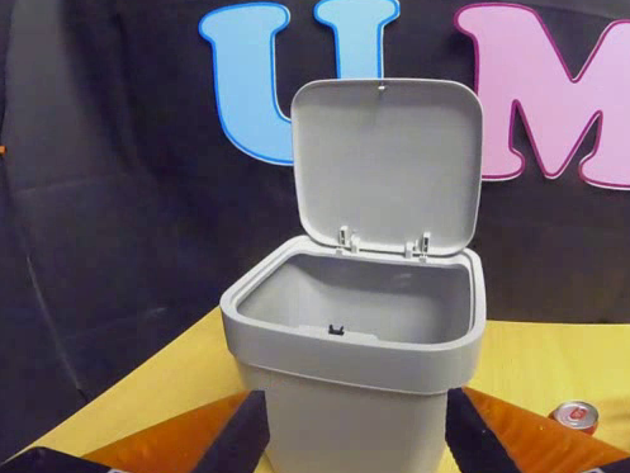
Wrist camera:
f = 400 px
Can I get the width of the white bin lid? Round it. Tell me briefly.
The white bin lid: about 20 centimetres.

